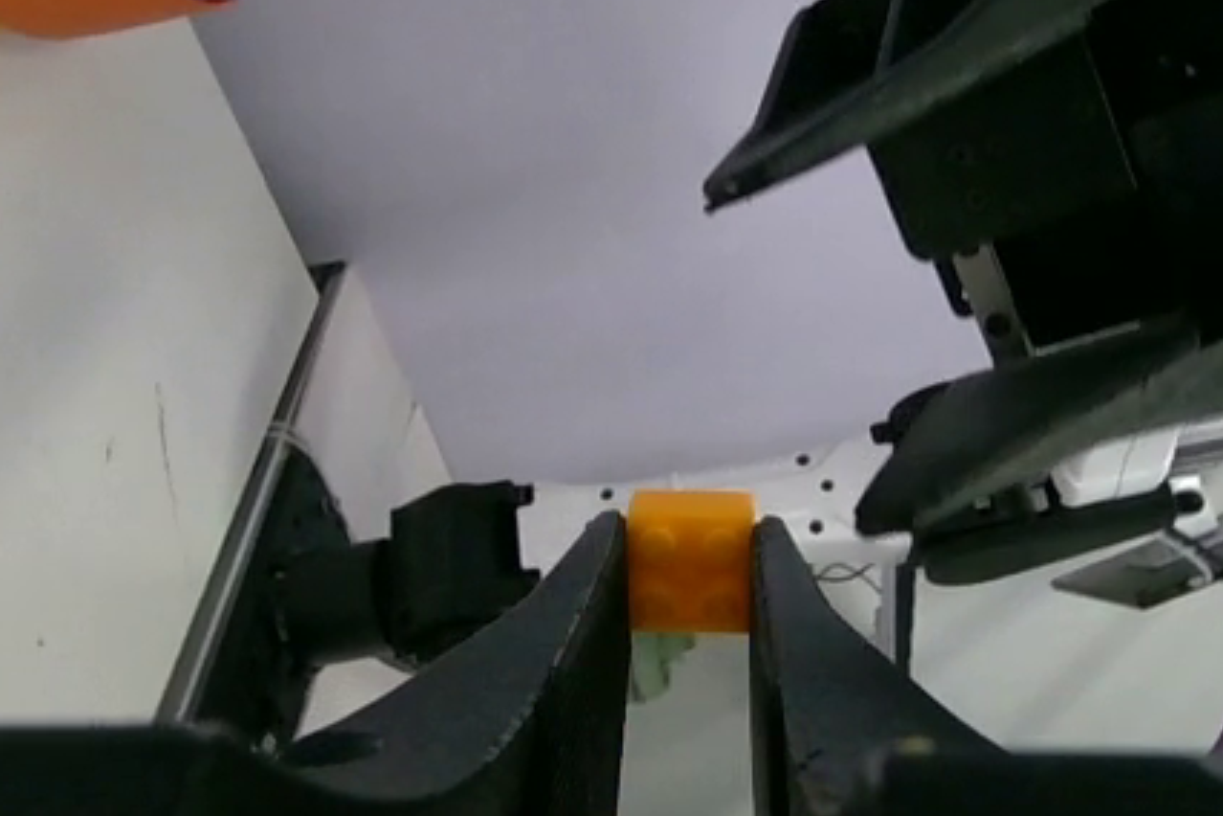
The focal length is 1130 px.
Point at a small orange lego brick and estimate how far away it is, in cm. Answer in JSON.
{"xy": [690, 558], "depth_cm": 13.7}
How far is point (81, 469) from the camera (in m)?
0.466
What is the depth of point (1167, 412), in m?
0.201
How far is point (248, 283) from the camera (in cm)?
65.3
